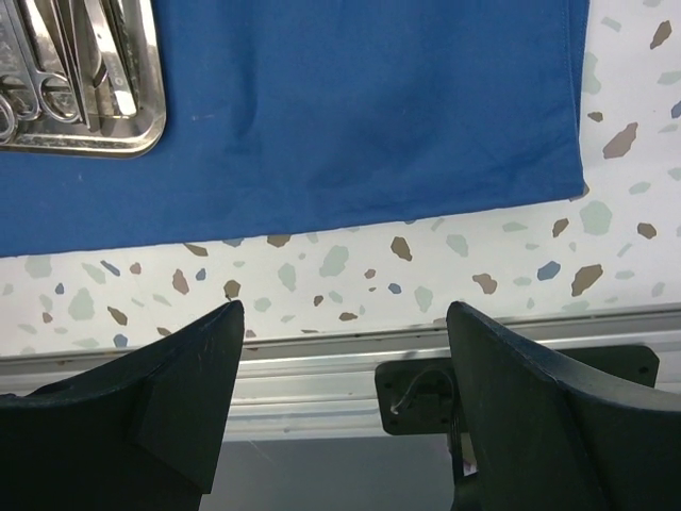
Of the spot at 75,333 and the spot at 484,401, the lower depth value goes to the spot at 484,401.
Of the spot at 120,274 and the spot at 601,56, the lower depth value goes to the spot at 601,56.
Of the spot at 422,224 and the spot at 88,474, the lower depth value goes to the spot at 88,474.
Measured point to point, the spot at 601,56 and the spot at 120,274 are 0.339 metres apart.
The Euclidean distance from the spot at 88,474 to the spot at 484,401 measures 0.088 metres.
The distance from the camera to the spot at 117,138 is 0.251 metres.
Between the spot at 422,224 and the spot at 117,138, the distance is 0.196 metres.
